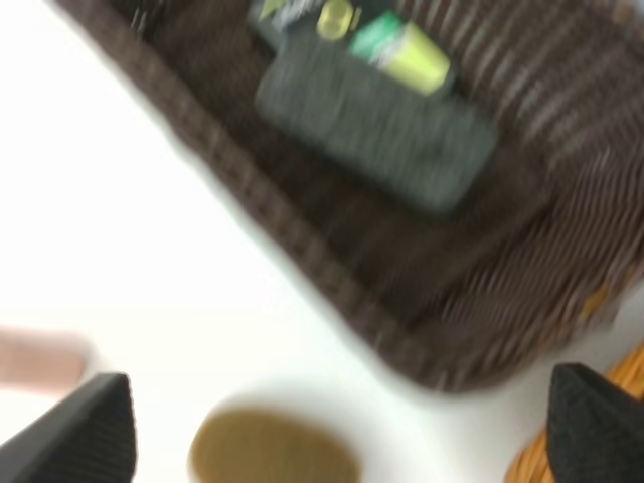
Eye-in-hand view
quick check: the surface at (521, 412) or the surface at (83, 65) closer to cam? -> the surface at (521, 412)
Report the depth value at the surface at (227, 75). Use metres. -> roughly 0.341m
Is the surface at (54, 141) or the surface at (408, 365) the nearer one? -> the surface at (408, 365)
